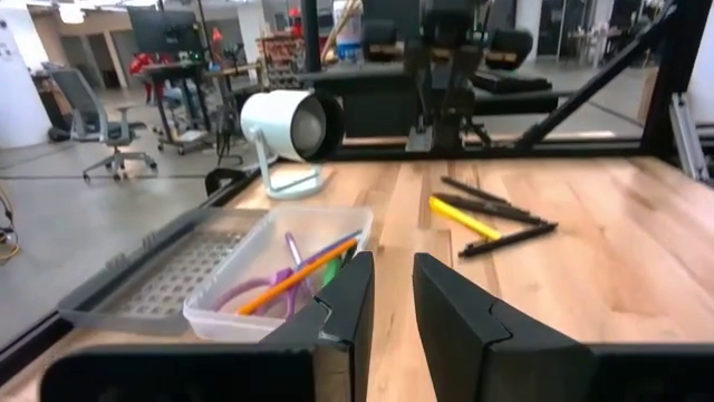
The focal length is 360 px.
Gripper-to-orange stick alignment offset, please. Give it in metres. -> left by 0.108 metres and down by 0.136 metres
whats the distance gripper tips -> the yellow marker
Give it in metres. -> 0.403 metres
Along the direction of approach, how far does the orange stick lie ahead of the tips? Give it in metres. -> 0.163 metres
